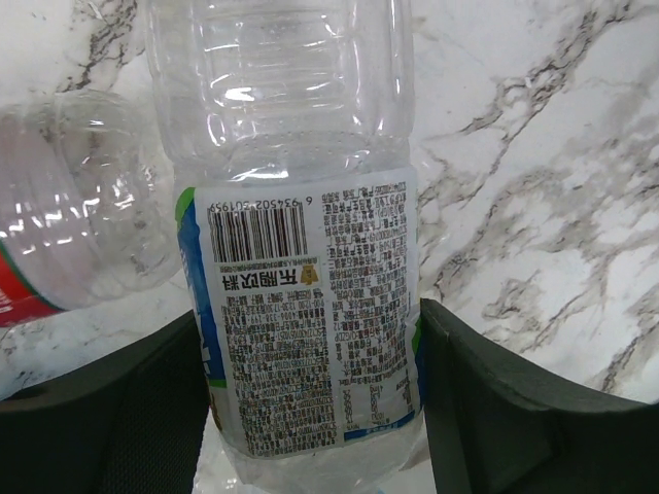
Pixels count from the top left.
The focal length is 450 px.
Q1. I want to know how far the point at column 127, row 43 is from the camera.
A1. About 16.5 centimeters.

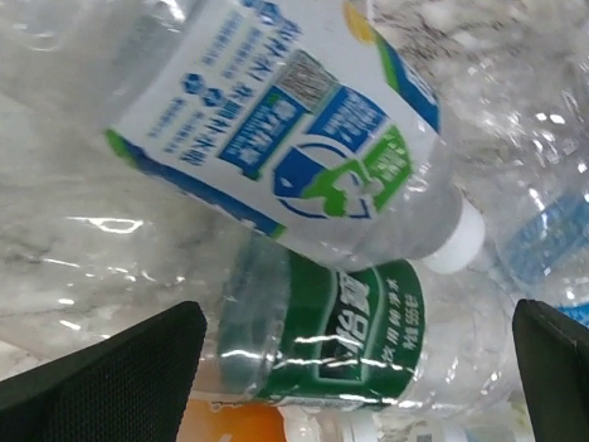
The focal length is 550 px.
Q2. I want to know how far the point at column 579, row 363 is from the camera.
A2. About 9.3 centimeters.

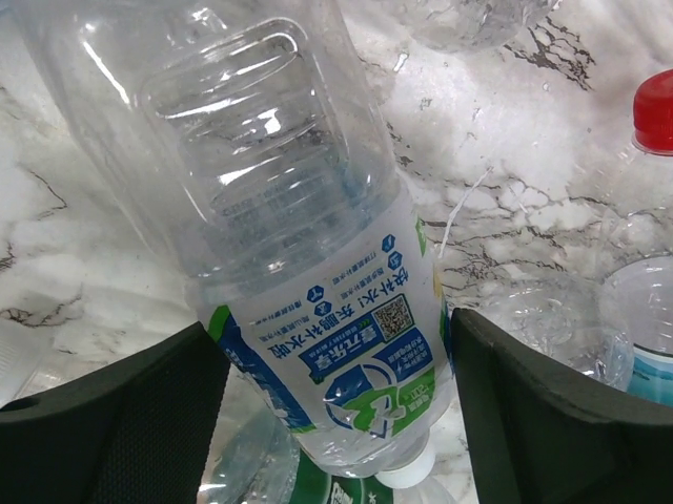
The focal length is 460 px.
Q3. I want to know how far the point at column 652, row 408 is from the camera.
A3. About 6.5 centimeters.

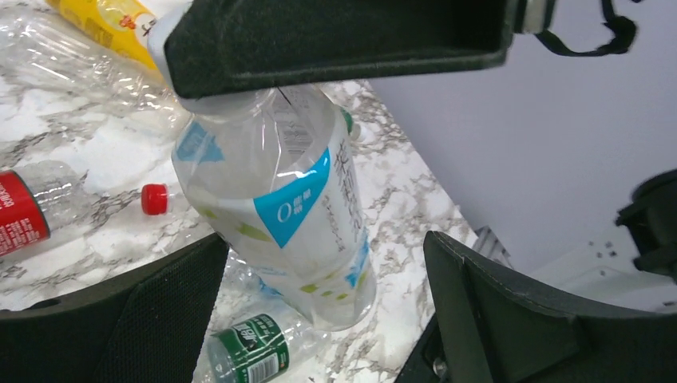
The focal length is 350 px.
Q4. I want to know how far the point at column 122, row 284 is from the camera.
A4. About 8.9 centimeters.

